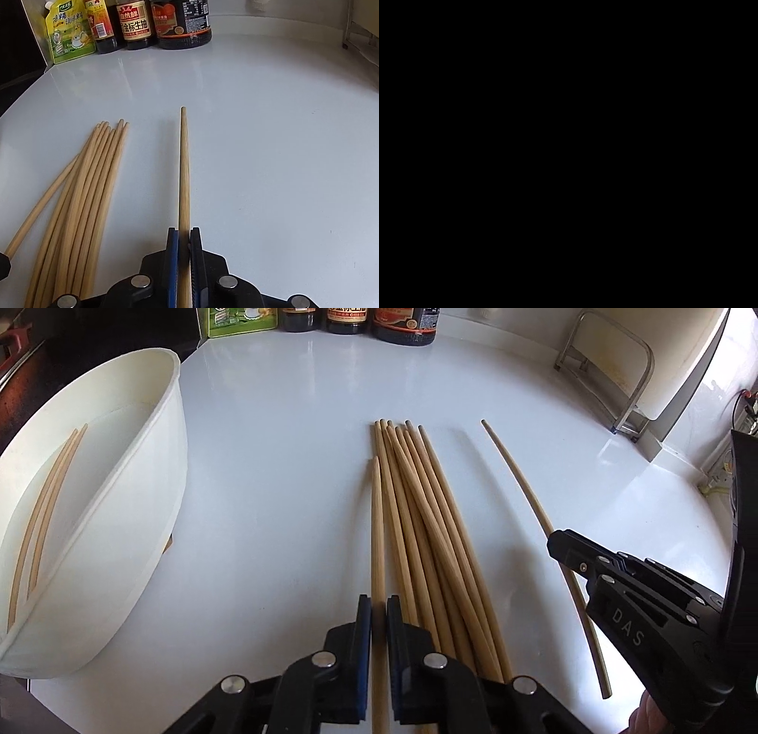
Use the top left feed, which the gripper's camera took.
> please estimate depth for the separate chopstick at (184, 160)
It's 172mm away.
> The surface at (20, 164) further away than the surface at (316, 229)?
yes
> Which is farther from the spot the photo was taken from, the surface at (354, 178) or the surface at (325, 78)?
The surface at (325, 78) is deeper.
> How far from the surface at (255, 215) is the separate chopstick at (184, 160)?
About 65mm, straight-line.
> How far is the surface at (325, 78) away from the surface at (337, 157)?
They're about 156mm apart.
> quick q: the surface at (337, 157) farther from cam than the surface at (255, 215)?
yes
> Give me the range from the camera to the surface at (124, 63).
Estimated at 367mm.
